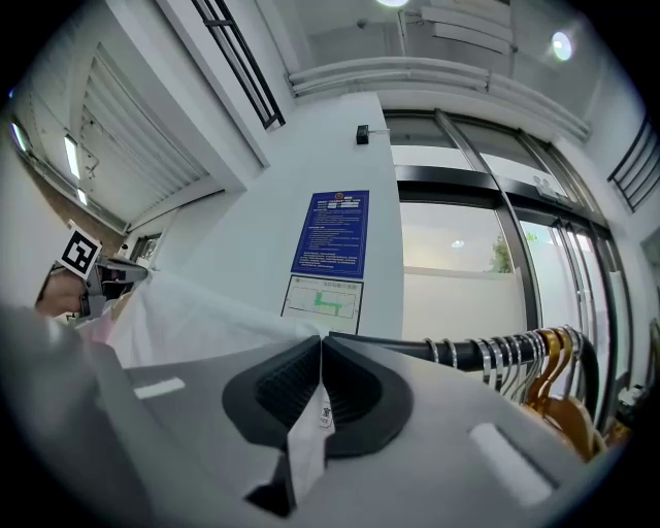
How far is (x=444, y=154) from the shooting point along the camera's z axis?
120.9 cm

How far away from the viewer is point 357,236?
0.621 metres

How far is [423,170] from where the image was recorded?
0.996m

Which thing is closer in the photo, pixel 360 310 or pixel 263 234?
pixel 360 310

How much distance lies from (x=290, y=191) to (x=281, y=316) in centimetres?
70.1

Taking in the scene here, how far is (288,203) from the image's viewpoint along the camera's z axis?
32.55 inches

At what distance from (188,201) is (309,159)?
1456 millimetres

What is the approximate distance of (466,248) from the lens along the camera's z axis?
0.823 m

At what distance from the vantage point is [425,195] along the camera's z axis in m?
1.011

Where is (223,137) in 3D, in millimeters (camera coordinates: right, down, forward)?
(-700, -825, 760)

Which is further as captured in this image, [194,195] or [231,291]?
[194,195]

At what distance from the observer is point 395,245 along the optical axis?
1.861 feet

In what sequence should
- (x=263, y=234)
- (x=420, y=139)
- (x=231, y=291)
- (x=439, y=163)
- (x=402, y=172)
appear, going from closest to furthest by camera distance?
(x=231, y=291) < (x=263, y=234) < (x=402, y=172) < (x=439, y=163) < (x=420, y=139)

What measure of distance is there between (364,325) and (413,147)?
186.2 cm

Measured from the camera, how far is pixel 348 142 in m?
0.957

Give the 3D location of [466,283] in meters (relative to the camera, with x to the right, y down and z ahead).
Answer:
(0.790, 0.127, 0.711)

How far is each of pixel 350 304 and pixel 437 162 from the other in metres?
1.614

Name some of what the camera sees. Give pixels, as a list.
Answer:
- rail (464,354)
